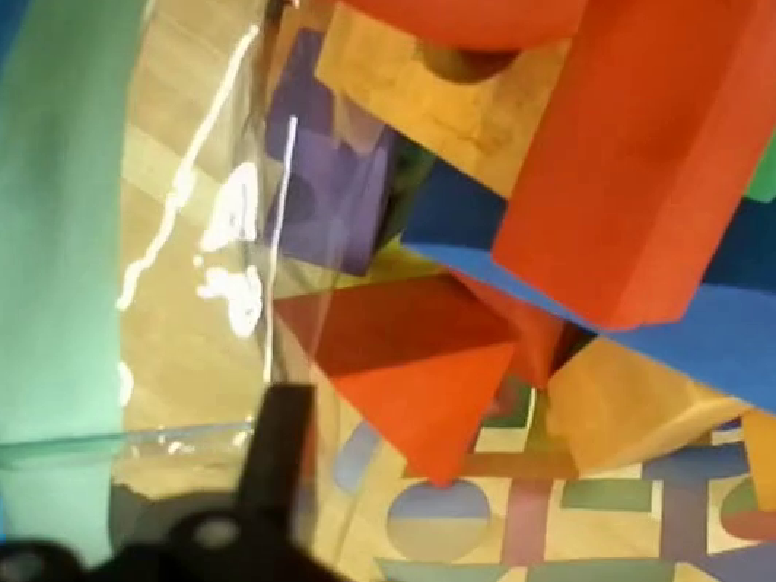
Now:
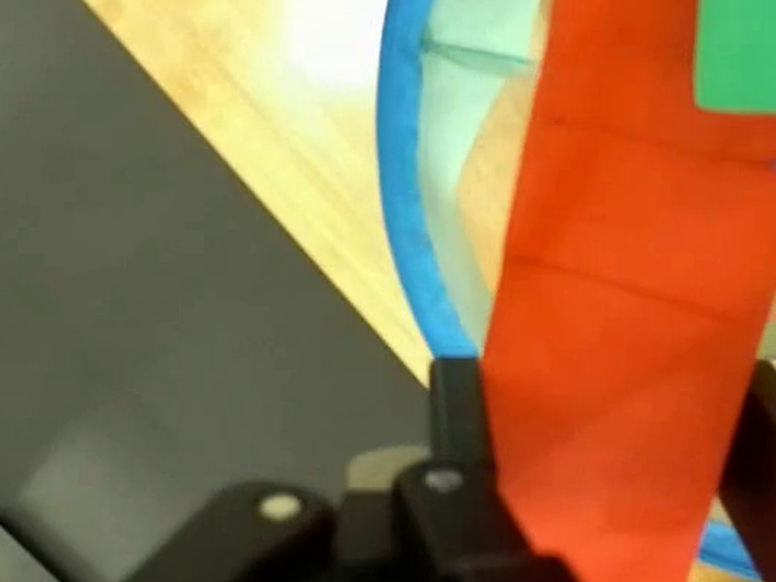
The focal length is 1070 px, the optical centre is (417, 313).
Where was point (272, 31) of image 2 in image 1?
hidden
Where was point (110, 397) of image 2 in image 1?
hidden
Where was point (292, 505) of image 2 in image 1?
on the gripper
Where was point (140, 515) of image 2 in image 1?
out of view
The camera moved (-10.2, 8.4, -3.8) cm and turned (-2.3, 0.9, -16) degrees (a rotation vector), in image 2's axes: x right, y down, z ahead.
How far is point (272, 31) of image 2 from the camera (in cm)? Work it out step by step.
In image 1: hidden, so can't triangulate
Depth ≈ 56.5 cm
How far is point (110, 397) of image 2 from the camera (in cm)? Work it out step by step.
In image 1: hidden, so can't triangulate
Depth ≈ 231.3 cm
